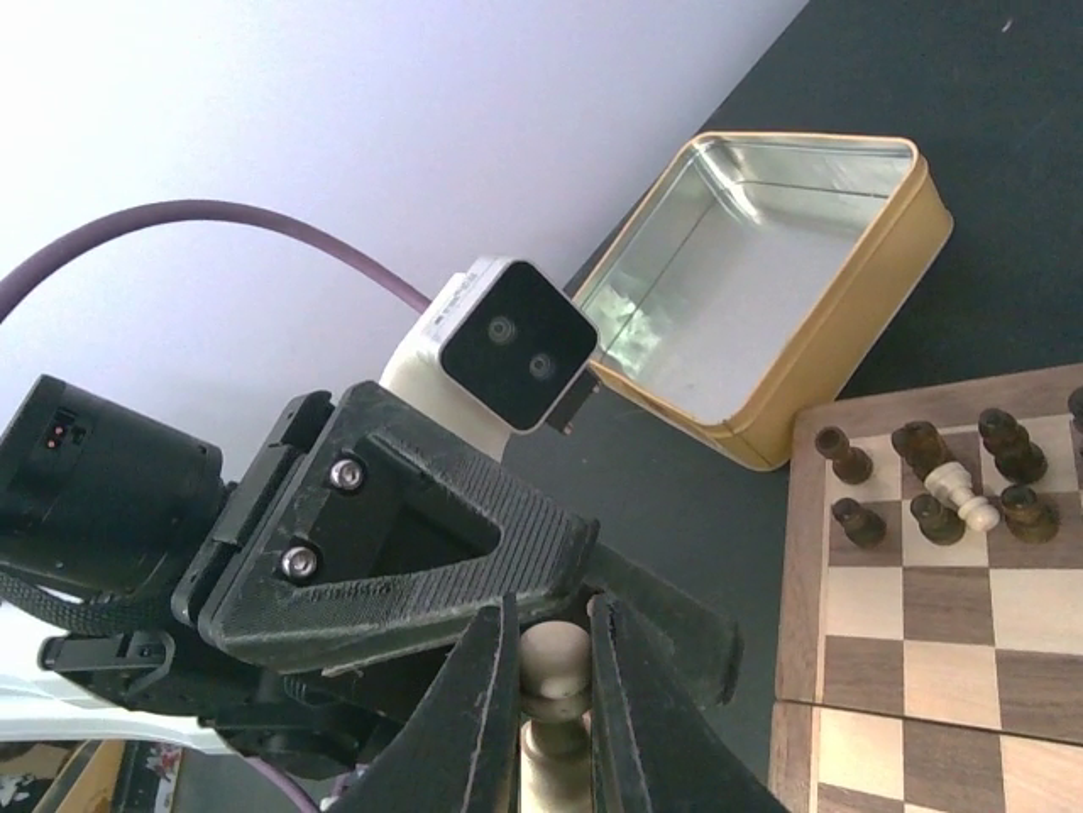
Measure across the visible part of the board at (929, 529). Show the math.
Actual size ≈ 14.2 cm
Endpoints: (929, 388), (929, 722)
Size in the image = 722 − 388 = 334 px
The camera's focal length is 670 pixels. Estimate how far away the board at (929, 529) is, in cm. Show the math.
Distance from the camera = focal length × actual size / size in the image = 670 × 14.2 / 334 = 28.5 cm
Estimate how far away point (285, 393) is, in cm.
62.2
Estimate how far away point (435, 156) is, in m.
0.569
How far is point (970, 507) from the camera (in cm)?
25.5
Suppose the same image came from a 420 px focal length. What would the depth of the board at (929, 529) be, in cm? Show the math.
Distance from the camera = focal length × actual size / size in the image = 420 × 14.2 / 334 = 17.9 cm
